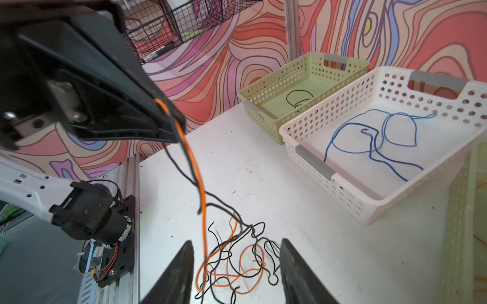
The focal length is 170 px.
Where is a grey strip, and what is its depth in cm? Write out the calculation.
Location: (317, 163)
Endpoints: (297, 146), (331, 175)
Size in the image = sqrt((331 - 297)^2 + (175 - 146)^2) = 45 px
True size ≈ 7.5 cm
Distance from the camera = focal length * true size / size in the image = 170 * 7.5 / 45 = 28.3 cm
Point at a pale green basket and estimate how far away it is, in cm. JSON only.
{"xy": [320, 73], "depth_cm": 56.1}
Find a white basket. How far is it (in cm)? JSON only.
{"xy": [361, 182], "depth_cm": 31.3}
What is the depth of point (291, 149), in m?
0.36
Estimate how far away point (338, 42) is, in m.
0.54
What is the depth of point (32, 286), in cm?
39.1
